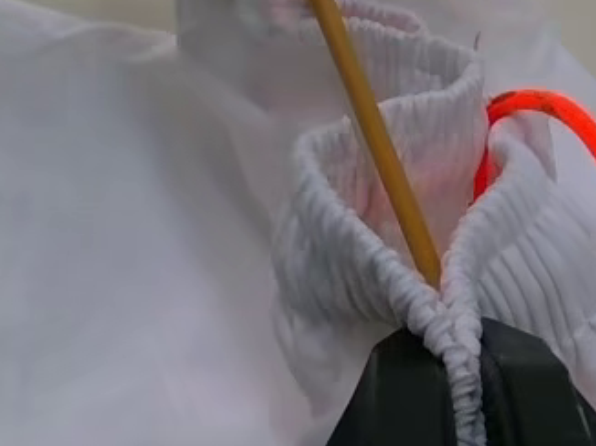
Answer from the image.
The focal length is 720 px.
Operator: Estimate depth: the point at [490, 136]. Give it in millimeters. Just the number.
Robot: 123
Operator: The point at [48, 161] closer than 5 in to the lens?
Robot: No.
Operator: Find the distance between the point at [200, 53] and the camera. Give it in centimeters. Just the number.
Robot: 23.7
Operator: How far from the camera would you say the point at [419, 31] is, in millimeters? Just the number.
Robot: 139
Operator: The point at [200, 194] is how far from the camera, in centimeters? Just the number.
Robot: 25.0
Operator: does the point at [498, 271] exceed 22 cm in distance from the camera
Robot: No.
